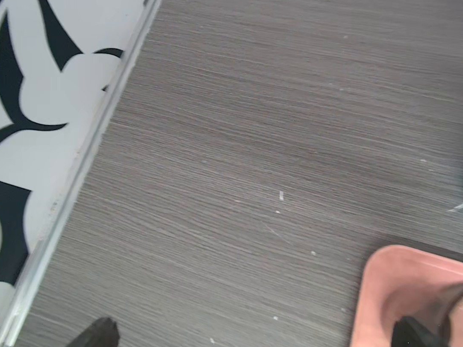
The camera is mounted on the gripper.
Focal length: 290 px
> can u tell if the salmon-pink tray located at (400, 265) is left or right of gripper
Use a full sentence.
Compared with the jaws, the salmon-pink tray located at (400, 265) is off to the right.
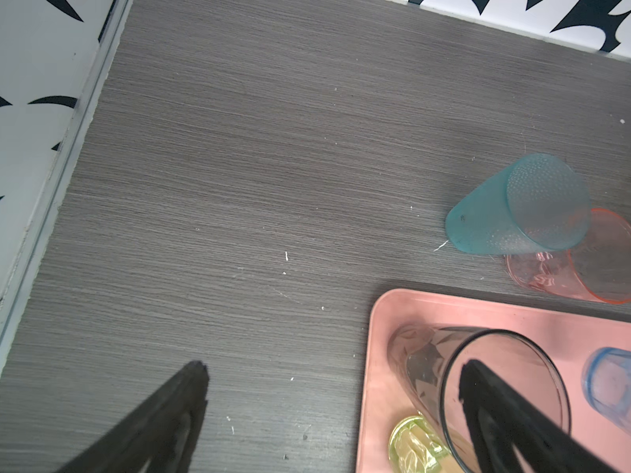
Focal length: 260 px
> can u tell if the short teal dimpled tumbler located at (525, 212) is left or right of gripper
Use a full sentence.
Compared with the jaws, the short teal dimpled tumbler located at (525, 212) is off to the right.
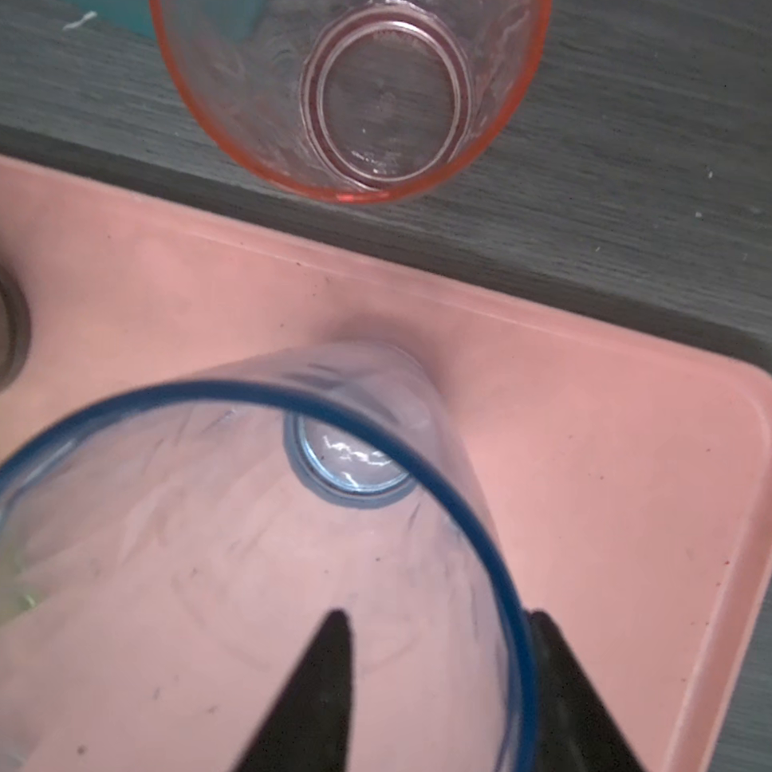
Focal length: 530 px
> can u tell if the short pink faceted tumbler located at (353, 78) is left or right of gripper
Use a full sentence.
Compared with the jaws, the short pink faceted tumbler located at (353, 78) is off to the left.
